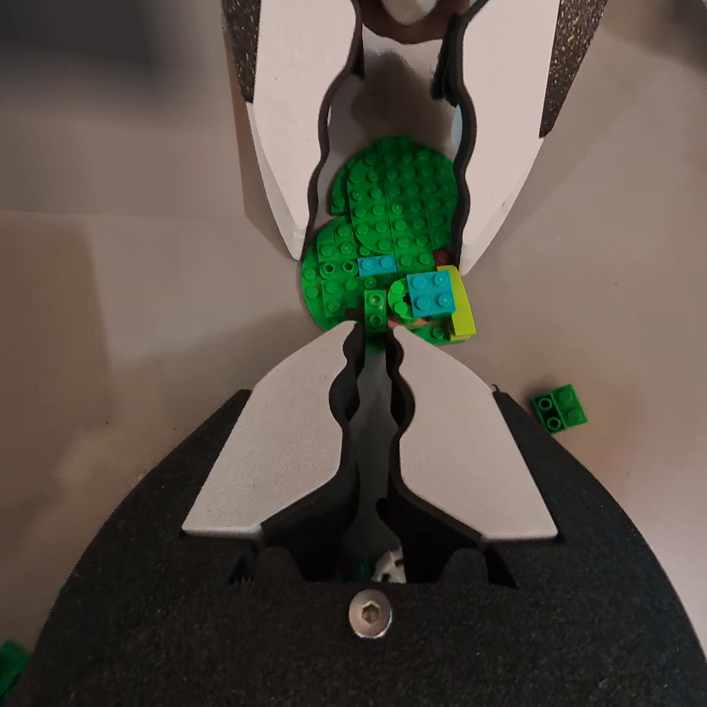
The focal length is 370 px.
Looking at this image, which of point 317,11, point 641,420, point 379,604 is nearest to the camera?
point 379,604

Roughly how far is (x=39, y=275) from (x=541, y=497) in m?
0.194

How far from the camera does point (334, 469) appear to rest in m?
0.074

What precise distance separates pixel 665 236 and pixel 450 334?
4.74 inches

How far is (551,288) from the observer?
16.1 centimetres

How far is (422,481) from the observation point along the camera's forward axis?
71 mm

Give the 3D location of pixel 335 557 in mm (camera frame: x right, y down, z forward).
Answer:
(-6, 74, 134)

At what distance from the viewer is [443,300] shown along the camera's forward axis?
0.437 feet

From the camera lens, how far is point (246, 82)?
4.56 inches

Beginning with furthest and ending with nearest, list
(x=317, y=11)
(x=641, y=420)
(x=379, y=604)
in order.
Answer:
1. (x=641, y=420)
2. (x=317, y=11)
3. (x=379, y=604)

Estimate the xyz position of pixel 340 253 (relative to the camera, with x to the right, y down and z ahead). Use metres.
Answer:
(-0.005, -0.041, 0.156)

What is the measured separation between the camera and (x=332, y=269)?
154mm

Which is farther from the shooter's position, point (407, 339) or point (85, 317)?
point (85, 317)

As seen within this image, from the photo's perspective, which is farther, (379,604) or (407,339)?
(407,339)

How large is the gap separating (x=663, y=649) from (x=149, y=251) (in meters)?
0.189

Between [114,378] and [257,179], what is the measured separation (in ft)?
0.337

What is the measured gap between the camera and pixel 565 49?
105 millimetres

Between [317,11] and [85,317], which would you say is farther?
[85,317]

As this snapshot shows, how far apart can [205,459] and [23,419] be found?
11.5 cm

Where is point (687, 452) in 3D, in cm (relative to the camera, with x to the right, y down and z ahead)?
(14.0, 4.2, 14.5)

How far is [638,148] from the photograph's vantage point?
0.177m

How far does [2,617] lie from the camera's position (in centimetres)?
13.1
